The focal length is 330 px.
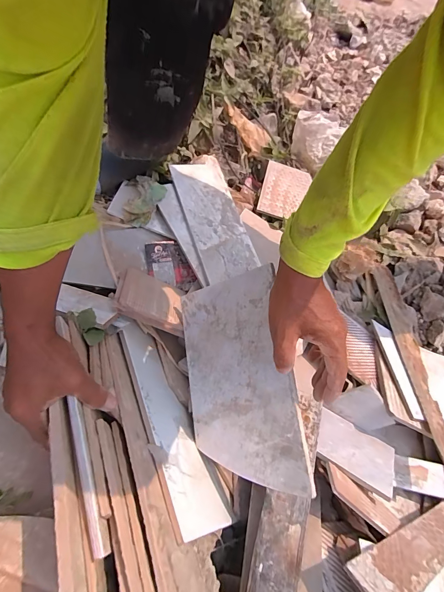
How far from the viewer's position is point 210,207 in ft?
2.086

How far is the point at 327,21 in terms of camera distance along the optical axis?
1.491 m

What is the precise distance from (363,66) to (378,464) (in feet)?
4.424

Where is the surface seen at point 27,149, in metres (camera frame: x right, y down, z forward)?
(-0.141, -0.106, 0.237)

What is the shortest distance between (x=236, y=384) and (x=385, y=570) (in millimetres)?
247

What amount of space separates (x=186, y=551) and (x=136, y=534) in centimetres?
6.5

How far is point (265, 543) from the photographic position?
367 mm

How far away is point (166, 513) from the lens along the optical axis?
0.330 metres

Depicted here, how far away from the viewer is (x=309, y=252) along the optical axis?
314 mm

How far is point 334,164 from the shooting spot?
0.304 m

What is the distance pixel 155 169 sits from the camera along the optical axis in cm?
66.8

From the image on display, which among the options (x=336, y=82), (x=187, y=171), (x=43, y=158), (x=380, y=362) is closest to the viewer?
(x=43, y=158)

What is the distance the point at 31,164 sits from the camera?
243 mm

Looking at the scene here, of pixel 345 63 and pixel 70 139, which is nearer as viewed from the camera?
pixel 70 139

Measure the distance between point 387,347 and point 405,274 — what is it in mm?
209

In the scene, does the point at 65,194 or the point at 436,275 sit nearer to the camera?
the point at 65,194

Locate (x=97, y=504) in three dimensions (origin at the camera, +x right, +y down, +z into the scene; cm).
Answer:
(-11.4, 19.1, 29.7)

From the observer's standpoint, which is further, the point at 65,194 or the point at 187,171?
the point at 187,171

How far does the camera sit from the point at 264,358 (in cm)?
39.8

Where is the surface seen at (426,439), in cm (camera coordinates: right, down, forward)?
(33.8, 23.7, 53.7)

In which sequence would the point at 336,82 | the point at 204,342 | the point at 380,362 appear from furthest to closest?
the point at 336,82
the point at 380,362
the point at 204,342

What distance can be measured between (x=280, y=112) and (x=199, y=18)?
0.604 m

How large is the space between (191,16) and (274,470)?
0.521m
